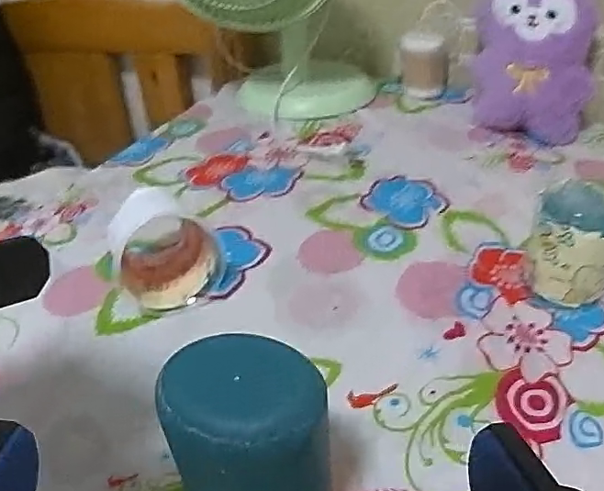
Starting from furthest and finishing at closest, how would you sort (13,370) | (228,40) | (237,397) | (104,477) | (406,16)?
(228,40)
(406,16)
(13,370)
(104,477)
(237,397)

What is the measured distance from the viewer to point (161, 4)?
0.81m

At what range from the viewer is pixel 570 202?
0.35 meters

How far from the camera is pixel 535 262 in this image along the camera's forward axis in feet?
1.22

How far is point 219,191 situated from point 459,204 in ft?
0.72

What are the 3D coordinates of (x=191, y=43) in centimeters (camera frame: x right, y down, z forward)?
(-16.6, -31.4, 82.4)

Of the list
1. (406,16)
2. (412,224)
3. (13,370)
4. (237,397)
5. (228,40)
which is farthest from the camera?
(228,40)

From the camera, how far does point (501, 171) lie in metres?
0.53

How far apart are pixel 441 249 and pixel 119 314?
0.25 meters

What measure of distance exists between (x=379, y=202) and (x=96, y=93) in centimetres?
72.6

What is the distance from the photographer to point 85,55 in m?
0.95

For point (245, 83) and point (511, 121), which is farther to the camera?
point (245, 83)

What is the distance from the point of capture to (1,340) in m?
0.37

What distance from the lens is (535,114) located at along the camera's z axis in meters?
0.56

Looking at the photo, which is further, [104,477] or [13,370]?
[13,370]

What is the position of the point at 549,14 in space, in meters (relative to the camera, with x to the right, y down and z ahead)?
(0.267, -0.247, 0.528)

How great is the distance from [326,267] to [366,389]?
0.394 feet

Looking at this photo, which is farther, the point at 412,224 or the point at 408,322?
the point at 412,224

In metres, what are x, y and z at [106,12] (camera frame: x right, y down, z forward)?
(-0.324, -0.403, 0.867)

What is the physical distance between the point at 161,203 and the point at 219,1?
296 mm

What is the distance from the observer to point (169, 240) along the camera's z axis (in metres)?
0.46

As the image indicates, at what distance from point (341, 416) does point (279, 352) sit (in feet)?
0.40

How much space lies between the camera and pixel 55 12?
922 millimetres
